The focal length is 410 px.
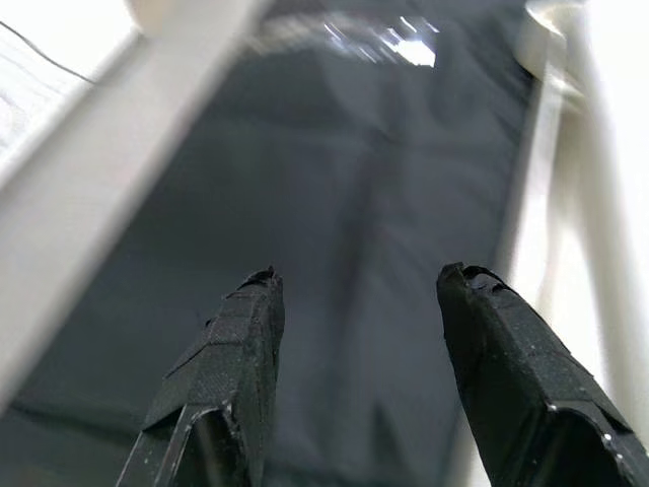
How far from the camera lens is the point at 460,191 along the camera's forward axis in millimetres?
236

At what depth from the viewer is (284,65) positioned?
0.328 metres

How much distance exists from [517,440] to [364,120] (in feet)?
0.793

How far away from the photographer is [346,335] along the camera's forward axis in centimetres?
18.6

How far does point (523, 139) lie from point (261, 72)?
0.200 m

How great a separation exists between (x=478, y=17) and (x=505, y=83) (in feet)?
0.346

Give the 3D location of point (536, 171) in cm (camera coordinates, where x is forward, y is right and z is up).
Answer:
(23.4, 11.8, 3.8)

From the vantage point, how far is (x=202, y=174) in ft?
0.842

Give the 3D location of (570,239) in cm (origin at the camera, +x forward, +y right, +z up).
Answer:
(19.5, 11.4, 0.0)

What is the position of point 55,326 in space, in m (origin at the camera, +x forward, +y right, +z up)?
(0.199, -0.133, -0.042)

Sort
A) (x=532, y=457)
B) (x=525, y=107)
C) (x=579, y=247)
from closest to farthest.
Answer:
(x=532, y=457) → (x=579, y=247) → (x=525, y=107)

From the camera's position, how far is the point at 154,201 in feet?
0.801

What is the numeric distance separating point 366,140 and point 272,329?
202mm

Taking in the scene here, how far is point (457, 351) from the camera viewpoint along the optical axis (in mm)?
87

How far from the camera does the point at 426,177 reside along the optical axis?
24.4 cm

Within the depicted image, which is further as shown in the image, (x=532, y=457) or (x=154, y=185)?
(x=154, y=185)

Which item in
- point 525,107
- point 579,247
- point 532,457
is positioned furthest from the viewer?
point 525,107

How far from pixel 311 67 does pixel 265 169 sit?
4.61 inches

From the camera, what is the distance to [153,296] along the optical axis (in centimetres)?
20.3

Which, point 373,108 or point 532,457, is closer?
point 532,457

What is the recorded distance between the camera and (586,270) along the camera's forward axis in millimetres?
183

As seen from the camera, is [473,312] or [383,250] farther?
[383,250]

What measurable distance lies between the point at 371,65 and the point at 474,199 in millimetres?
151
